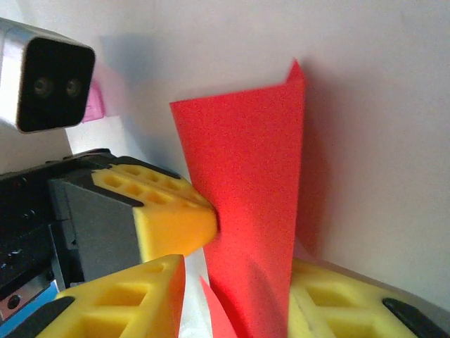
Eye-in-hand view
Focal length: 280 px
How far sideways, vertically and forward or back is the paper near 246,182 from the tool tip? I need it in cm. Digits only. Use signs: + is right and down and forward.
(0.7, -2.3, 1.9)
